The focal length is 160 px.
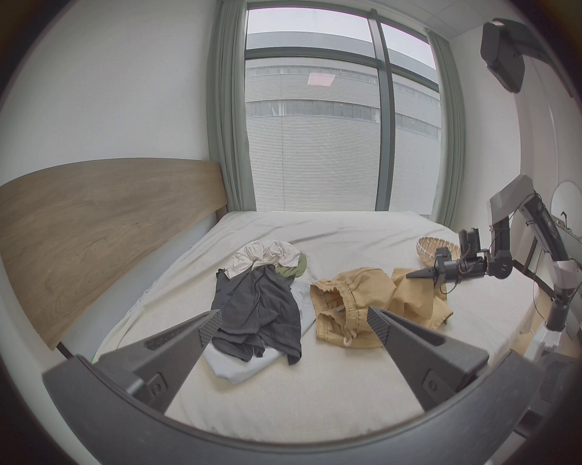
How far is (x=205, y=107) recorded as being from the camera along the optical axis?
102.0 cm

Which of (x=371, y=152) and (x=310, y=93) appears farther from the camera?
(x=371, y=152)

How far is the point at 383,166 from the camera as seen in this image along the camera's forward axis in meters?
1.426

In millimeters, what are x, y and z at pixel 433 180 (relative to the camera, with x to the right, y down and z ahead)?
(1684, -618, 1414)

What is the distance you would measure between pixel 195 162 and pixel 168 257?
2.041 ft

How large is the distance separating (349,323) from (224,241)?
736mm

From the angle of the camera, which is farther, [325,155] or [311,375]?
[325,155]

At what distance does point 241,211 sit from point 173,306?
110.4 centimetres

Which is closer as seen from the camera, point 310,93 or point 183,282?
point 183,282

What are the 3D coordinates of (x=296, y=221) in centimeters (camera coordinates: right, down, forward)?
(3.5, -8.6, 115.6)

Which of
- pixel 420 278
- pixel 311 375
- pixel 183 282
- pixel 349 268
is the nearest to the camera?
pixel 311 375

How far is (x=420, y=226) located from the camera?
1053 millimetres

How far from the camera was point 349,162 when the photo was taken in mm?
1452

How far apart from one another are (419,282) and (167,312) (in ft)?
2.324

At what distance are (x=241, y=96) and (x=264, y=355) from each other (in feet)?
5.320

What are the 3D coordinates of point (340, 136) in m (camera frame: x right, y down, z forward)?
(0.481, -0.943, 1.357)

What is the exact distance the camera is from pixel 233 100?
1015 millimetres

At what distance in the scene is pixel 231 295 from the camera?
438mm

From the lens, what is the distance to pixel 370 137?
1365 mm

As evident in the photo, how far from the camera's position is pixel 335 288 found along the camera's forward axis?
16.94 inches

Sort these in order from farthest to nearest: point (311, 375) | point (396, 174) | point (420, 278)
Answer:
point (396, 174)
point (420, 278)
point (311, 375)

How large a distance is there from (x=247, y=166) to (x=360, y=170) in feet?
3.659

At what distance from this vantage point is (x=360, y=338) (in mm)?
316
